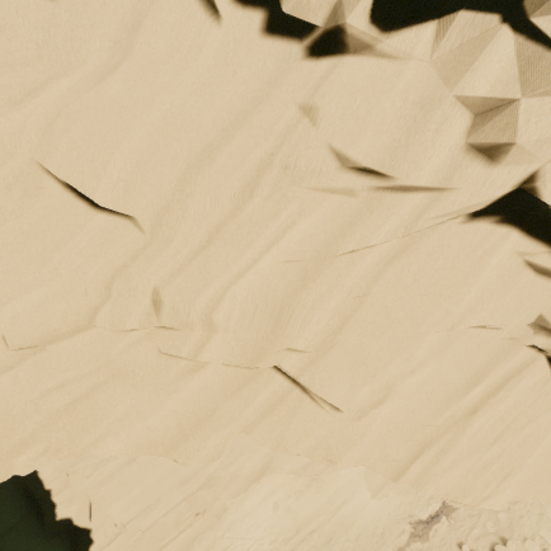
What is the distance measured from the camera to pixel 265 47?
6.15m

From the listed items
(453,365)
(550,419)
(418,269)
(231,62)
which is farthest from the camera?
(550,419)

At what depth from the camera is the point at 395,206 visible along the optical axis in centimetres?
618

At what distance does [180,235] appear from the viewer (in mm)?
6969

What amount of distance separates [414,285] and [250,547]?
19.8m

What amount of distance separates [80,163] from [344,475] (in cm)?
2104

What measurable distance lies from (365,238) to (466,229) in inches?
75.5

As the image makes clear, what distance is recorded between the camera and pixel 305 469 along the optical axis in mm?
20948

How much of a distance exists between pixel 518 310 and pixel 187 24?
748 cm

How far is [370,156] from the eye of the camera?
5762 mm

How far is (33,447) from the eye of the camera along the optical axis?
710 centimetres

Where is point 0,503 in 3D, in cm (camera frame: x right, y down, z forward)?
(-1343, 1119, 2072)

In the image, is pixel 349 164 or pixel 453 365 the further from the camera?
pixel 453 365

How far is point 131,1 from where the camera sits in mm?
6710

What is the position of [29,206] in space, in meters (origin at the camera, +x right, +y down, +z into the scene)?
(-4.40, -1.25, 7.56)

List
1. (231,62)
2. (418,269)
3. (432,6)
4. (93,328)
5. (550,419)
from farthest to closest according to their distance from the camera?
(550,419), (93,328), (418,269), (231,62), (432,6)

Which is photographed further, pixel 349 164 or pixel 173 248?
pixel 173 248

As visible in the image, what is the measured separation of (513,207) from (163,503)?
19942mm

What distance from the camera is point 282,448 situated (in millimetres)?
8124

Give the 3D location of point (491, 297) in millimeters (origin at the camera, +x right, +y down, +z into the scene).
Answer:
(3861, 394, 7031)

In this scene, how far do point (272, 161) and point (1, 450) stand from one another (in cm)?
653

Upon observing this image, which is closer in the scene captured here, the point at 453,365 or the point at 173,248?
the point at 173,248

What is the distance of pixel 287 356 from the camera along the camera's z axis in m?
7.74
